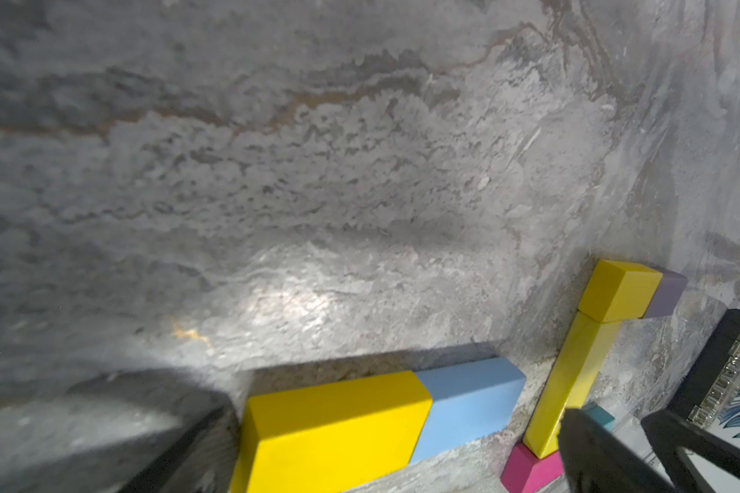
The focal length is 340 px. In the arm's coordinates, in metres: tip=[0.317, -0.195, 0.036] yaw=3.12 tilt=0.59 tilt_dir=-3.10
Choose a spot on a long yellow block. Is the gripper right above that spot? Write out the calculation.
Long yellow block: at (327, 436)
Where the gripper would land: (360, 377)
Gap right in the picture ≈ -0.016 m
Gap up in the picture ≈ -0.004 m
Picture right, in the arm's axes = (cos(yaw), sin(yaw)) = (cos(3.12), sin(3.12)) = (-1.000, 0.022)
Picture up, in the arm's axes = (-sin(yaw), cos(yaw)) = (-0.022, -1.000)
Move = gap right * picture right + gap up * picture up = -0.016 * (-1.000, 0.022) + (-0.004) * (-0.022, -1.000) = (0.016, 0.004) m
Target = tip + move = (0.317, -0.195) + (0.016, 0.004) = (0.333, -0.191) m
Length of the move = sqrt(0.016^2 + 0.004^2) = 0.016 m
Lined up (within 0.02 m)? 0.016 < 0.02, so yes
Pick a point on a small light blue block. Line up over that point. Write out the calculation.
Small light blue block: at (474, 389)
Where the gripper would land: (360, 377)
Gap right in the picture ≈ 0.045 m
Gap up in the picture ≈ -0.023 m
Picture right, in the arm's axes = (cos(yaw), sin(yaw)) = (cos(3.12), sin(3.12)) = (-1.000, 0.022)
Picture up, in the arm's axes = (-sin(yaw), cos(yaw)) = (-0.022, -1.000)
Move = gap right * picture right + gap up * picture up = 0.045 * (-1.000, 0.022) + (-0.023) * (-0.022, -1.000) = (-0.044, 0.024) m
Target = tip + move = (0.317, -0.195) + (-0.044, 0.024) = (0.273, -0.171) m
Length of the move = sqrt((-0.044)^2 + 0.024^2) = 0.050 m
Lined up already (within 0.02 m)? 0.050 >= 0.02, so no
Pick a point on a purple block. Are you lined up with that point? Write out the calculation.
Purple block: at (672, 285)
Where the gripper would land: (360, 377)
Gap right in the picture ≈ 0.232 m
Gap up in the picture ≈ -0.043 m (measured parallel to the ground, though from here the point appears above the landing spot)
Picture right, in the arm's axes = (cos(yaw), sin(yaw)) = (cos(3.12), sin(3.12)) = (-1.000, 0.022)
Picture up, in the arm's axes = (-sin(yaw), cos(yaw)) = (-0.022, -1.000)
Move = gap right * picture right + gap up * picture up = 0.232 * (-1.000, 0.022) + (-0.043) * (-0.022, -1.000) = (-0.231, 0.048) m
Target = tip + move = (0.317, -0.195) + (-0.231, 0.048) = (0.086, -0.147) m
Length of the move = sqrt((-0.231)^2 + 0.048^2) = 0.236 m
Lined up (within 0.02 m)? 0.236 >= 0.02, so no
